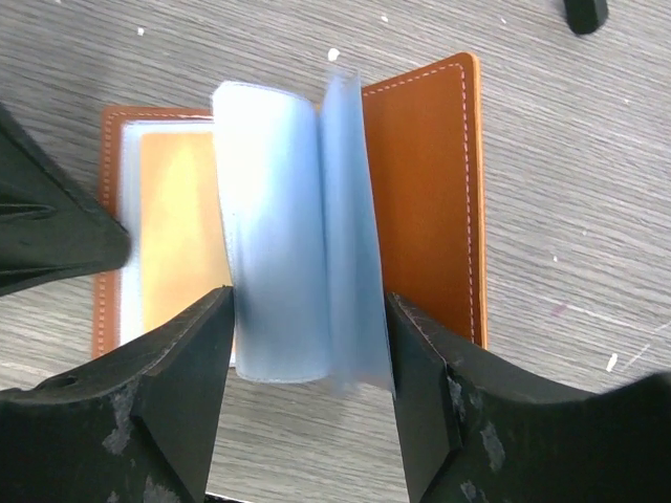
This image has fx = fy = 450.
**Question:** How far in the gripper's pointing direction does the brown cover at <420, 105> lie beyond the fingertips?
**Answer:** 0.029 m

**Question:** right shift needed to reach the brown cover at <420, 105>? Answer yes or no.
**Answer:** yes

